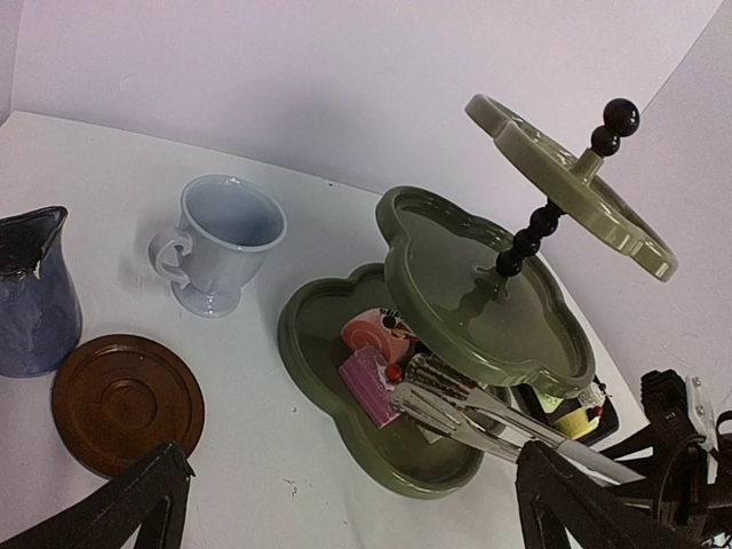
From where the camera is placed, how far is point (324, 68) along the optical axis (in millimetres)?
472

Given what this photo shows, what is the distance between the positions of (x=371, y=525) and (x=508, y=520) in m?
0.162

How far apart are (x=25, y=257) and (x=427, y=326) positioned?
26.6 cm

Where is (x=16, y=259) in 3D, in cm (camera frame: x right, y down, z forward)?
(-22.1, -0.6, 18.6)

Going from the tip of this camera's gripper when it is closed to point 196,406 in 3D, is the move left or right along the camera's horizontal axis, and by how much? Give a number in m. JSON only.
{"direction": "left", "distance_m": 0.113}

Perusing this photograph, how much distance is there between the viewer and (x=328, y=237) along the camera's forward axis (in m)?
0.491

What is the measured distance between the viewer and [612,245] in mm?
181

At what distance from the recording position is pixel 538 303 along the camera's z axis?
13.40 inches

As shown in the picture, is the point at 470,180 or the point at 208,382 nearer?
the point at 208,382

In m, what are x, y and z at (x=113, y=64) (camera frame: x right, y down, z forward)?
(-0.302, -0.254, 0.374)

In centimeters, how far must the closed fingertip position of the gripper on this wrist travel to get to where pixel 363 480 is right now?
22.3

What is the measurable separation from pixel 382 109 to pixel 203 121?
0.260 metres

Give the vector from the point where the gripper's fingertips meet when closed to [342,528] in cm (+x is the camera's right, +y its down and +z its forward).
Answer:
(-0.9, 14.0, 15.0)

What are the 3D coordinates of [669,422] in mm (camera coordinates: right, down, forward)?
(189, 92, 167)

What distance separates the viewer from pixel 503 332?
10.72 inches

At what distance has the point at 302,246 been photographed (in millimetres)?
453

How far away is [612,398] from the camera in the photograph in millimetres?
604

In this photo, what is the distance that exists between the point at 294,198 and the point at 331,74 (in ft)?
0.585

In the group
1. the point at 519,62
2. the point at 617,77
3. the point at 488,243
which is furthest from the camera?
the point at 617,77

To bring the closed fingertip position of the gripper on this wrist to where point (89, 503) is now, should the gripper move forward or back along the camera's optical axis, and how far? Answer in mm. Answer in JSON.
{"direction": "back", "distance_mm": 37}

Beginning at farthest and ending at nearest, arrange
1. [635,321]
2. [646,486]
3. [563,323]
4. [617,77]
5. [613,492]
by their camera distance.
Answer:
1. [635,321]
2. [617,77]
3. [563,323]
4. [613,492]
5. [646,486]

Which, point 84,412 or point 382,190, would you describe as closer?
point 84,412

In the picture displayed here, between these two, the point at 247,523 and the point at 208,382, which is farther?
the point at 208,382

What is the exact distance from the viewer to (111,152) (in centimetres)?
38.8

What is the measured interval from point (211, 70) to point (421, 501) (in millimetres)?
531

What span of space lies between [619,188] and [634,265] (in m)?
0.195

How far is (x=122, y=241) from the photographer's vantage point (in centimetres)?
32.0
